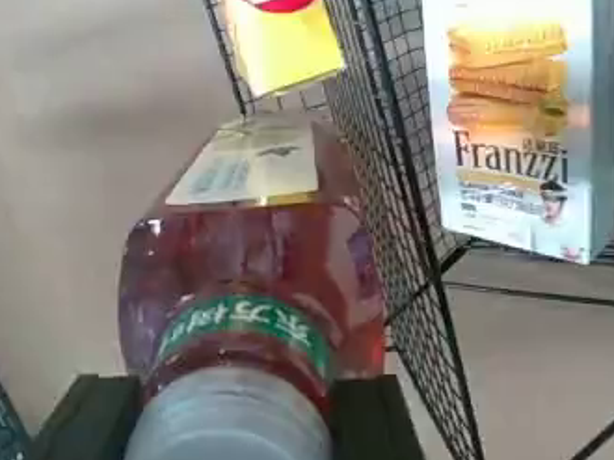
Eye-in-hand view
<question>Point to the Franzzi box, then give the depth in cm.</question>
<answer>(518, 112), 40.1cm</answer>
<question>Does the spot at pixel (261, 28) fall at a range of less than 20cm from the camera? Reply YES or NO.</question>
<answer>NO</answer>
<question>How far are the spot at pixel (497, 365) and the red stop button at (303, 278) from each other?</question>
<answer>red stop button not found</answer>
